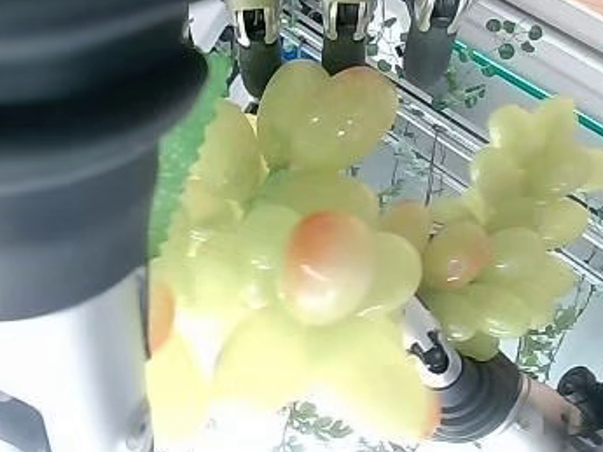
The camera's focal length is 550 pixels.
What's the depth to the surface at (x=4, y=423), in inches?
2.8

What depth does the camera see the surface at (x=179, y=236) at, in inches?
5.6

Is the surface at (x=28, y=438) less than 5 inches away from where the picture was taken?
Yes

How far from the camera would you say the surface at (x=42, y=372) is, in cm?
7.0

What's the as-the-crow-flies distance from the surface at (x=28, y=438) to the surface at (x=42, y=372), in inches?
0.5

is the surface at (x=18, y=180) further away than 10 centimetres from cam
No

